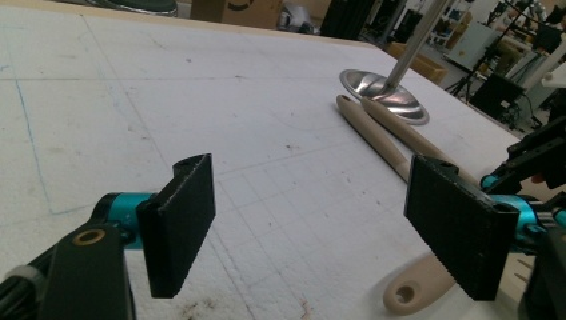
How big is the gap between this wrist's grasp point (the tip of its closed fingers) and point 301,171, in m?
0.13

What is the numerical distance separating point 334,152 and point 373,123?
7.2cm

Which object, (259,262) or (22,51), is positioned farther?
(22,51)

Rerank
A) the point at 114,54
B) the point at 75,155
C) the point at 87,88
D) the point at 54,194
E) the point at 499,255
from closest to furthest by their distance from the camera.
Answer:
the point at 499,255
the point at 54,194
the point at 75,155
the point at 87,88
the point at 114,54

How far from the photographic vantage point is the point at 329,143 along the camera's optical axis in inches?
11.57

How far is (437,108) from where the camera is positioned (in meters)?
0.53

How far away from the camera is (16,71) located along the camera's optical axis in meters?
0.21

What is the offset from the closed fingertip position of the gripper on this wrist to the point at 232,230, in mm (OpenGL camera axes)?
(-40, -35, -62)

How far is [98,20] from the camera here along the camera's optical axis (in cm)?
32.0

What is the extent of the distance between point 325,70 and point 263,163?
293 mm

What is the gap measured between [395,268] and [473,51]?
3928mm

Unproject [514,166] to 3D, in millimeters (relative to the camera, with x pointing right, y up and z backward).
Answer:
(225, -6, -279)

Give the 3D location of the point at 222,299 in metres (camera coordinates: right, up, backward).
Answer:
(-0.030, -0.069, -0.143)

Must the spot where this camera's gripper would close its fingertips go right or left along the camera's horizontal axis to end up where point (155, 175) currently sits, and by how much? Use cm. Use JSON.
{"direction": "left", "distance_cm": 9.2}

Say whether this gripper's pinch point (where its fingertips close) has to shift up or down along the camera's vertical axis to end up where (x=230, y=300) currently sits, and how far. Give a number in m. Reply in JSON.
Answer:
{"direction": "down", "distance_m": 0.062}

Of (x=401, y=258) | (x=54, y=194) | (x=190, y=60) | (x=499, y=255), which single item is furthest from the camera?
(x=190, y=60)

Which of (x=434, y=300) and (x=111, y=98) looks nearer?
(x=434, y=300)

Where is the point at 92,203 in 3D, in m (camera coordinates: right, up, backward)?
(-0.104, -0.024, -0.157)

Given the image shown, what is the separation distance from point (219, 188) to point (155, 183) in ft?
0.13

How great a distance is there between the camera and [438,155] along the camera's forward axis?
0.32 meters

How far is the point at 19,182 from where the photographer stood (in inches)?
5.96

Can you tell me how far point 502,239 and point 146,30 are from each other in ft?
1.30

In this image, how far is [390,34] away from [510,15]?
1.18m

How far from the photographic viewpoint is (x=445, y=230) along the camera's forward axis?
8.1 centimetres

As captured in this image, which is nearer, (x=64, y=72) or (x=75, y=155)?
(x=75, y=155)

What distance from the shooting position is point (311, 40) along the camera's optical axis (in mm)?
588

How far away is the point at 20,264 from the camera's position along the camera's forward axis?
124 mm
